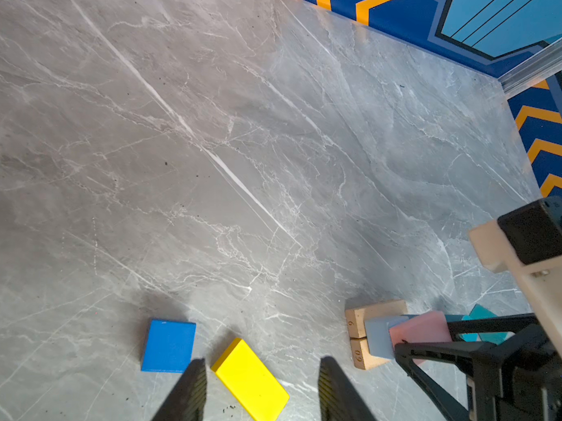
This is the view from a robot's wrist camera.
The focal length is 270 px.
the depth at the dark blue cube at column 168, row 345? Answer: 17.4 centimeters
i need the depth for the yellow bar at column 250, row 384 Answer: 20.6 centimeters
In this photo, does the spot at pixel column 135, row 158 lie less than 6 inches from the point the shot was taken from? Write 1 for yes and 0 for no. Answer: 0
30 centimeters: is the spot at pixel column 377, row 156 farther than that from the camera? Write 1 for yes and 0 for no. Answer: 1
